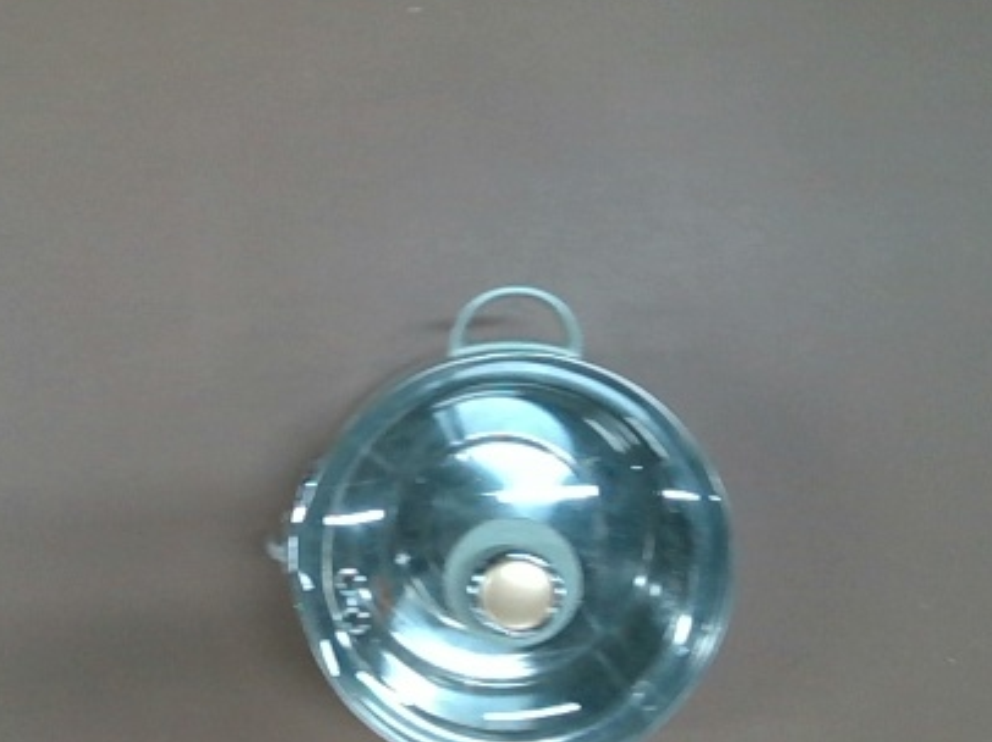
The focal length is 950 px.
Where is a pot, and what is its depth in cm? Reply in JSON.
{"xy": [506, 555], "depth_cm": 48.3}
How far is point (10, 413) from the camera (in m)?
0.68
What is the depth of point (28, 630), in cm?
69.3
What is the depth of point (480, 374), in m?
0.53
